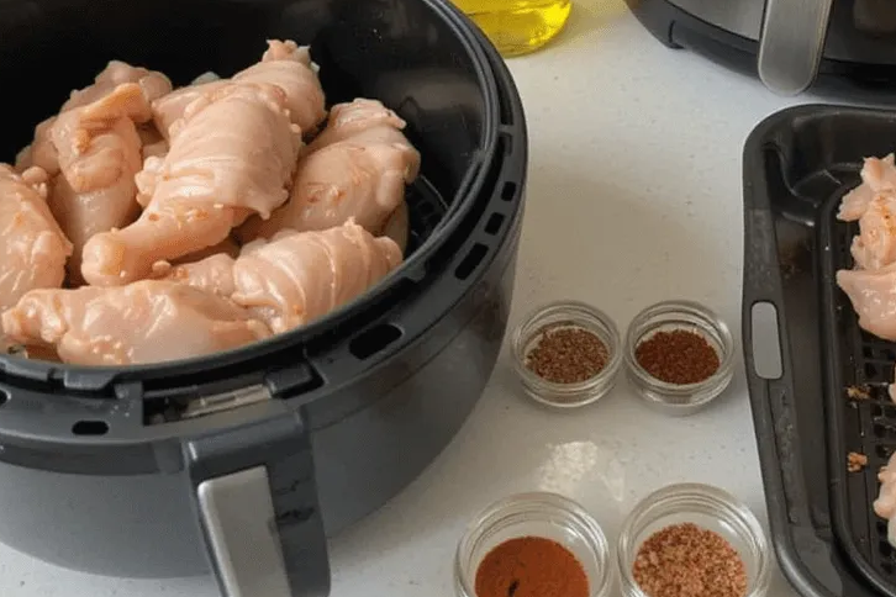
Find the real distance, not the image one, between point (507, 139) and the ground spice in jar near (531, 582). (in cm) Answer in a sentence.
It comes to 16.8 centimetres.
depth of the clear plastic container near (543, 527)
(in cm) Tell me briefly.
Estimated at 78.6 centimetres.
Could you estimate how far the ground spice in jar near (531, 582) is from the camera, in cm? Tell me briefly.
Estimated at 76.4 centimetres.
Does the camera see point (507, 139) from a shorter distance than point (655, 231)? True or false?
true
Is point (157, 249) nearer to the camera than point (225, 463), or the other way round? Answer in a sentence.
Point (225, 463) is in front.
